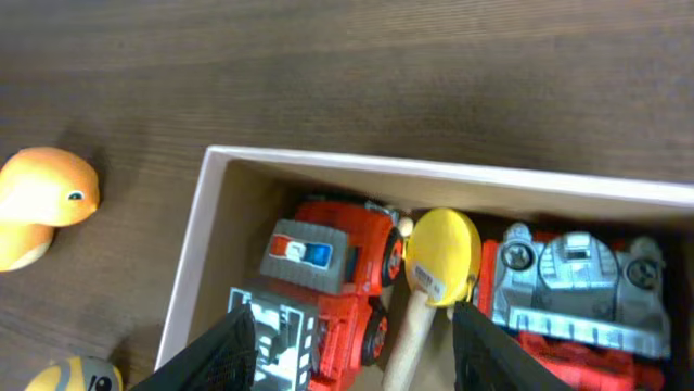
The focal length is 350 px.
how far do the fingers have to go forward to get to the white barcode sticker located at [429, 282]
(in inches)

2.8

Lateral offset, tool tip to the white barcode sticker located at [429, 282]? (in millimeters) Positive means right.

43

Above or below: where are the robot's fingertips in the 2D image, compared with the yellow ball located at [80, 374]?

above

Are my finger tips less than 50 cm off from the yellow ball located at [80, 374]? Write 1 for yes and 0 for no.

1

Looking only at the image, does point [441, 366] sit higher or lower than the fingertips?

lower

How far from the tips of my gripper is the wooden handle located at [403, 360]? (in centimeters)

11.1

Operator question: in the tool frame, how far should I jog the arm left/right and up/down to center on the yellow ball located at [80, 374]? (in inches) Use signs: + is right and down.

[-7.2, 5.6]

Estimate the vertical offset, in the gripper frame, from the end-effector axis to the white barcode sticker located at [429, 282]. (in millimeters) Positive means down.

43

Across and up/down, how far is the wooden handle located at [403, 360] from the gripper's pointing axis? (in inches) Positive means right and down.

[1.2, 3.4]

